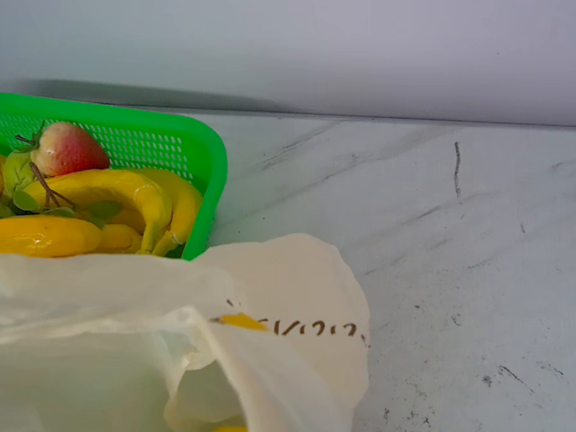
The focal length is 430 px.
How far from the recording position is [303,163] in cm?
51.7

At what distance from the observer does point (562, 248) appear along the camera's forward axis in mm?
432

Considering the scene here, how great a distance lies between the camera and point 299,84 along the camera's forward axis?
0.526 m

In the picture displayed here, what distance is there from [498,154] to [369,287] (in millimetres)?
212

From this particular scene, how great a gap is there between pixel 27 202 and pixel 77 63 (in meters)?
0.207

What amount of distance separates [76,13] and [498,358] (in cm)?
55.9

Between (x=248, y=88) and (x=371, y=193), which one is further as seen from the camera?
(x=248, y=88)

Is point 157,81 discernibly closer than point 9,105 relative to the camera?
No

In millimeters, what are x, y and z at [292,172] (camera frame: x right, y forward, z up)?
(5, 514, 49)

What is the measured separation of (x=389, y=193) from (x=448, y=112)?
131 millimetres

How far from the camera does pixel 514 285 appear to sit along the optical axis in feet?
1.385

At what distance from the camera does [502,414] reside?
1.232 ft

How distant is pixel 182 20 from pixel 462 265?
0.387m

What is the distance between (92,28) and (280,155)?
0.852ft

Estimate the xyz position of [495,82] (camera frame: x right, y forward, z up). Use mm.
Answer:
(233, 477, 140)

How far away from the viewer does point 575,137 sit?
0.487 metres

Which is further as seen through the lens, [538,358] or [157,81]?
[157,81]

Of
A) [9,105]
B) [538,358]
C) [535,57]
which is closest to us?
[538,358]

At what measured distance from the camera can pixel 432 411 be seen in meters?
0.384

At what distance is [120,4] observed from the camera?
47.8 cm

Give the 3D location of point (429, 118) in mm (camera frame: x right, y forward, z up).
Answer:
(178, 537, 115)

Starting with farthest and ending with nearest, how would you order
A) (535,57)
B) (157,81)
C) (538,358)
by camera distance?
(157,81) → (535,57) → (538,358)

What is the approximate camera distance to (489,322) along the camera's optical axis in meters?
0.411
